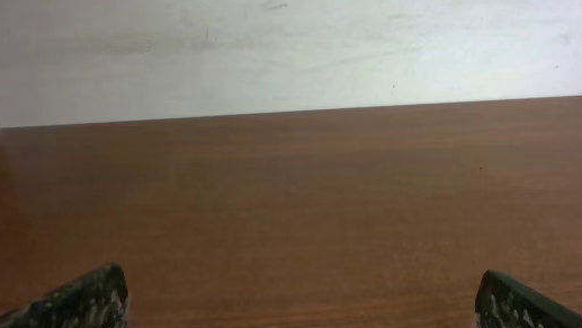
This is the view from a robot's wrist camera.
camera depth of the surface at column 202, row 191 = 0.45 meters
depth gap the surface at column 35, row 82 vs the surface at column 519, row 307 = 0.55 meters
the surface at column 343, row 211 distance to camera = 0.39 meters
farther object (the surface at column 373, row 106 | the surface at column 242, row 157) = the surface at column 373, row 106
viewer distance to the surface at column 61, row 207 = 0.44 meters
